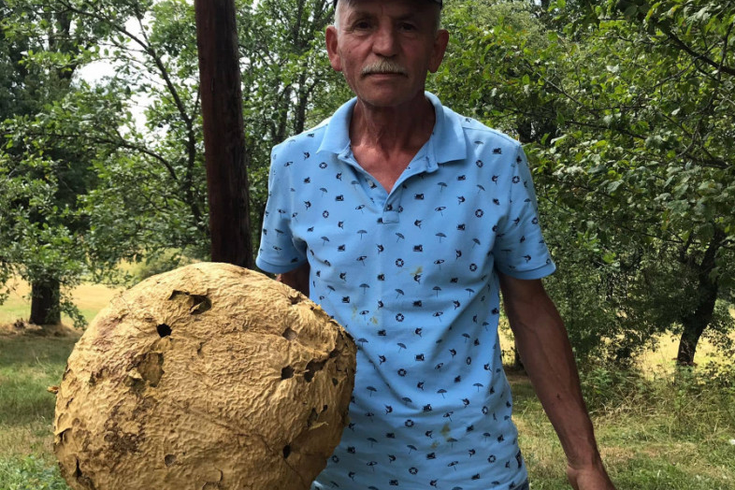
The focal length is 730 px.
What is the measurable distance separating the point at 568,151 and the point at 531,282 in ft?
16.6

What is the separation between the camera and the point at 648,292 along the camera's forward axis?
1465 cm

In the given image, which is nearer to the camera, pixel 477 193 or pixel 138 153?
pixel 477 193

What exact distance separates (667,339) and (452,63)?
44.8 ft

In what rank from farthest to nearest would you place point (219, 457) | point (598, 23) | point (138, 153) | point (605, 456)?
point (138, 153) > point (605, 456) > point (598, 23) > point (219, 457)

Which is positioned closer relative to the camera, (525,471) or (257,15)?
(525,471)

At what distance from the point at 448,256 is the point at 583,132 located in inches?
209

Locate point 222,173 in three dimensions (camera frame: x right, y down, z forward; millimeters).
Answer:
(-607, -299, 3039)

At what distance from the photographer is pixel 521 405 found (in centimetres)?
1515

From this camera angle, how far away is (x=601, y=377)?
13173 millimetres

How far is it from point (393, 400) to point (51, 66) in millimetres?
12194

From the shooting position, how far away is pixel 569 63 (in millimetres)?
9082

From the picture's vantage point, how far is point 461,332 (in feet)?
6.50

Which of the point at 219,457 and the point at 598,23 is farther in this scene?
the point at 598,23

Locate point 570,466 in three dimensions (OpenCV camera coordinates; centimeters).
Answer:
(60, 65, 214)

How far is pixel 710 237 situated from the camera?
444 centimetres

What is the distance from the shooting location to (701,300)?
48.8 feet

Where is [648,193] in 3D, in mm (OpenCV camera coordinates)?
(2144, -396, 5550)

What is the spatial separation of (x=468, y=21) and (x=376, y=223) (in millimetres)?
10497

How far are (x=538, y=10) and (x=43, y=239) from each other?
13.7m

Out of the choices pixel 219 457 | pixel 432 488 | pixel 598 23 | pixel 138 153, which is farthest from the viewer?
pixel 138 153

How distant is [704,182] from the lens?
4168mm

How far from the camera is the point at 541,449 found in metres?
10.3
